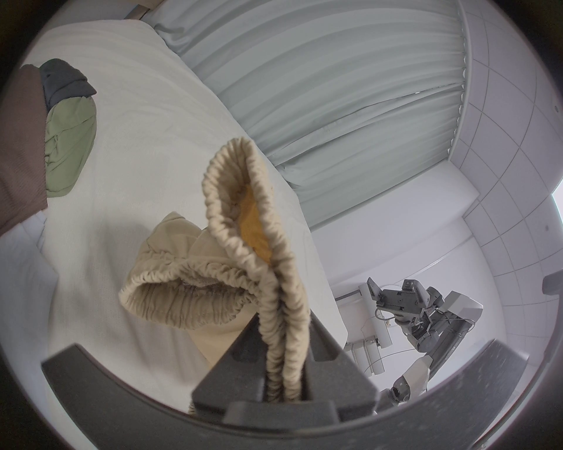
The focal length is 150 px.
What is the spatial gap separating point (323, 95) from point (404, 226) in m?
1.904

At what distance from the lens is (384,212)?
189.1cm

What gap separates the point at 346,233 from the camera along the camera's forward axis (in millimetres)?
2080

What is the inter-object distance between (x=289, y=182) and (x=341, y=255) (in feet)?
4.271

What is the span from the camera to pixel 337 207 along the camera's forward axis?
1972mm

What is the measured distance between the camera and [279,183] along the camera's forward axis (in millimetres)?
1126

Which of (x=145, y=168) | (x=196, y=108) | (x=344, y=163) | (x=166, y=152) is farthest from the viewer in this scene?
(x=344, y=163)

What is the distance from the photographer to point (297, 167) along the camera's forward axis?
1362 millimetres

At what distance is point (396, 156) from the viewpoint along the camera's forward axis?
4.561 feet

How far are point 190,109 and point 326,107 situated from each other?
3.231ft

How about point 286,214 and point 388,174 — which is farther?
point 388,174

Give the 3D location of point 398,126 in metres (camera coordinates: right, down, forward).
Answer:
(1.141, -0.967, 1.078)

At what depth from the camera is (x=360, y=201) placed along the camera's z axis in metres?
1.955

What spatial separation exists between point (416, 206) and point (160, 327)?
260.7 centimetres

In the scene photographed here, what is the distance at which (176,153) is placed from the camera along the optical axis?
0.278 meters

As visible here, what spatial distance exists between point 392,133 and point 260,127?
126.4 centimetres

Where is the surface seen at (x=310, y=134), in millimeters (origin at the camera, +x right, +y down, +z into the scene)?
(232, -728, 1096)

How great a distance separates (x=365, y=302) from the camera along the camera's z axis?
6.354 feet

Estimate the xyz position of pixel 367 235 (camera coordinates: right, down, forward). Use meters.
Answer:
(1.211, 0.141, 1.957)

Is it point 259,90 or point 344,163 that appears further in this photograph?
point 344,163

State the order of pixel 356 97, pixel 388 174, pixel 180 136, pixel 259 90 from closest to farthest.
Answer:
pixel 180 136
pixel 259 90
pixel 356 97
pixel 388 174

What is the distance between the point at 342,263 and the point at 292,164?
152.1 centimetres

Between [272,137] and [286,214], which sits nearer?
[286,214]
